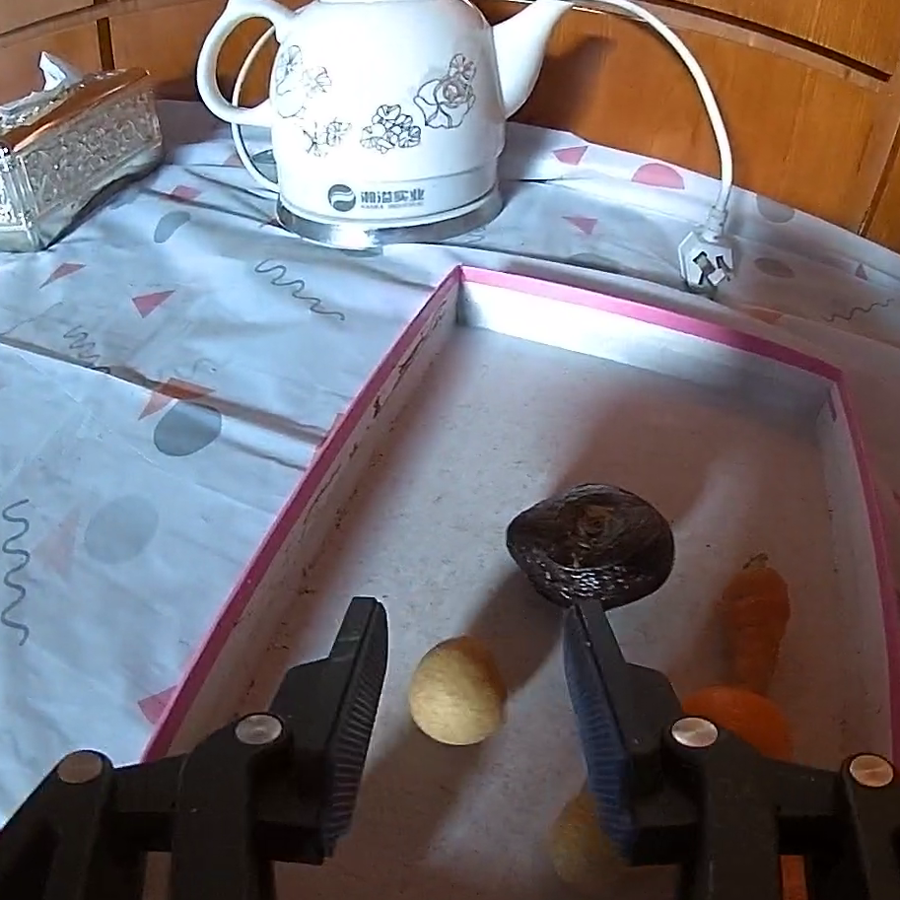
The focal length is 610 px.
<question>With the origin at the white kettle and x increasing to the left in the image, is the dark wrinkled fruit at (x=588, y=543)'s x coordinate positive or negative?</question>
<answer>negative</answer>
<question>To bring the dark wrinkled fruit at (x=588, y=543) toward the white kettle, should the gripper drag it rightward in the image?</question>
<answer>no</answer>
<question>Sorting the white kettle and the dark wrinkled fruit at (x=588, y=543) by pixel row counted from the top, largest first, which ends up first in the list: the white kettle or the dark wrinkled fruit at (x=588, y=543)?</question>
<answer>the dark wrinkled fruit</answer>
